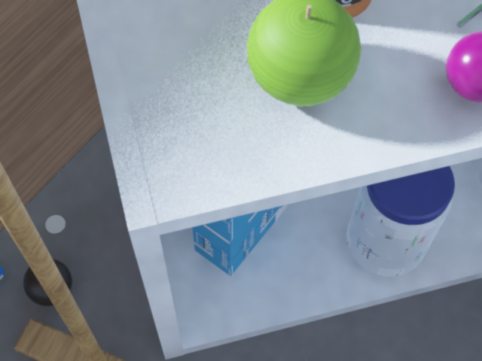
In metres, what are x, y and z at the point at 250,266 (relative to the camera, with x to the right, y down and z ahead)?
(0.009, 0.078, 0.775)

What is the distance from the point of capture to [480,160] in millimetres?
804

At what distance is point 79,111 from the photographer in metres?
1.303

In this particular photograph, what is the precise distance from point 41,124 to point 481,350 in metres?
0.725

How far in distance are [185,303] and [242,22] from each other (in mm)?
299

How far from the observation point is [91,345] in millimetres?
651

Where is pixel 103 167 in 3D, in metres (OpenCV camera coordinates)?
(-0.135, -0.013, 0.836)

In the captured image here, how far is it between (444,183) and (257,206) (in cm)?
22.2

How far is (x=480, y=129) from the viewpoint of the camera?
1.706 feet

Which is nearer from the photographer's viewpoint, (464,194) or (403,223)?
(403,223)

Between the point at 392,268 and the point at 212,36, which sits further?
the point at 392,268

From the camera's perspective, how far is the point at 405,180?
67.0 cm

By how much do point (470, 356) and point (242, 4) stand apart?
39.2 cm

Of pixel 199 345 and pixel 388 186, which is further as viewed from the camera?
pixel 199 345

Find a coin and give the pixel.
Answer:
[55,224]

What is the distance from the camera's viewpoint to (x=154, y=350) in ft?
2.485

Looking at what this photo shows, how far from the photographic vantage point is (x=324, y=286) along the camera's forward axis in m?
0.767

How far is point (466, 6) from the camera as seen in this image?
0.561 m
